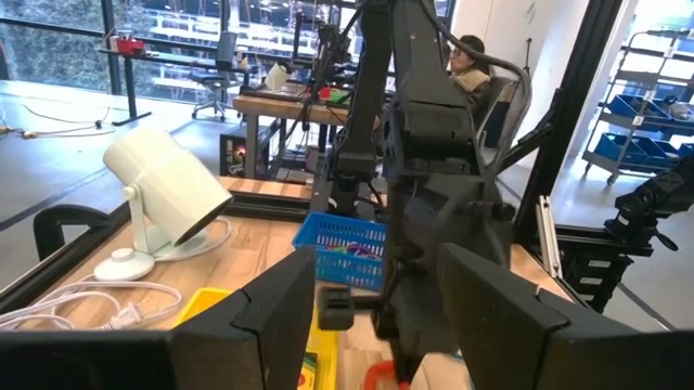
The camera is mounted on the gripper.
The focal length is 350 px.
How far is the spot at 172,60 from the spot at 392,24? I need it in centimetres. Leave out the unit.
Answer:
384.2
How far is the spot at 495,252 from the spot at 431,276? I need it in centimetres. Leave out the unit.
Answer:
7.1
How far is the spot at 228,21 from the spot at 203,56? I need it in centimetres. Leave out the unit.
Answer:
44.3
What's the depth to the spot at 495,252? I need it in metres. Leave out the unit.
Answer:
0.231
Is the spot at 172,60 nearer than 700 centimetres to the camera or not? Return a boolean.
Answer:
True
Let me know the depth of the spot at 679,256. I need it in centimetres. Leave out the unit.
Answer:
269.9
